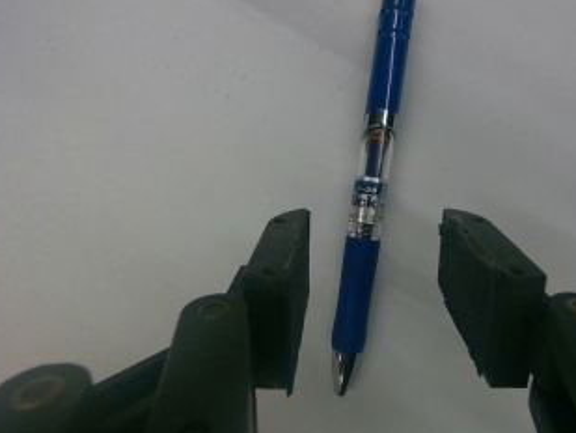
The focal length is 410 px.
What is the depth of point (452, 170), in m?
0.14
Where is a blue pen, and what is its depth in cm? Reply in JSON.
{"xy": [371, 195], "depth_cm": 13.4}
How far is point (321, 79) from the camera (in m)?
0.15
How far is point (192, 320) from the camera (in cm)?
6.5
